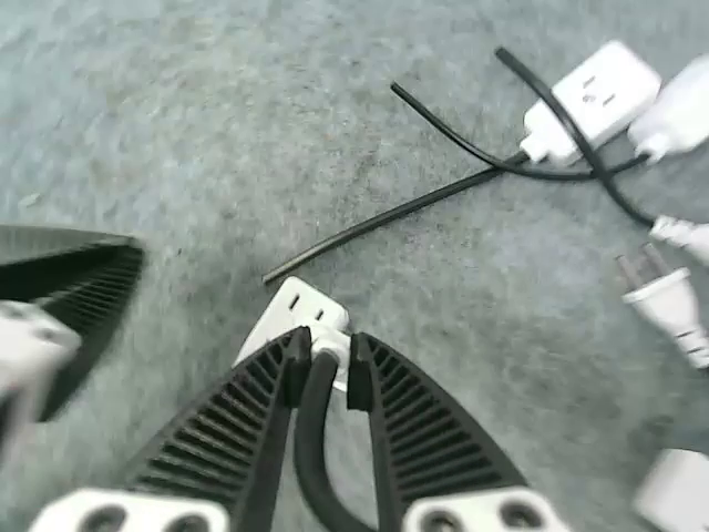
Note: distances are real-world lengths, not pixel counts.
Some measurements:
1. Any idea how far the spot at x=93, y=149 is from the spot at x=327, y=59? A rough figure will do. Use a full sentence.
The estimated distance from the spot at x=327, y=59 to the spot at x=93, y=149 is 13 cm.
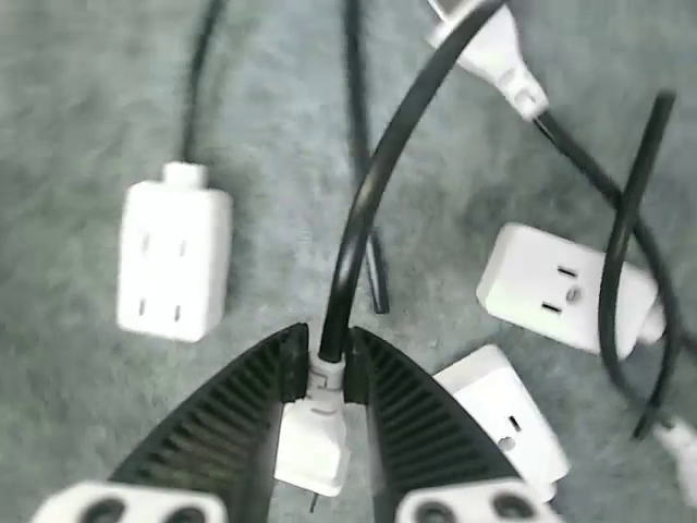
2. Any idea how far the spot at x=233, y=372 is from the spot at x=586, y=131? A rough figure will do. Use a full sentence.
The estimated distance from the spot at x=586, y=131 to the spot at x=233, y=372 is 13 cm.
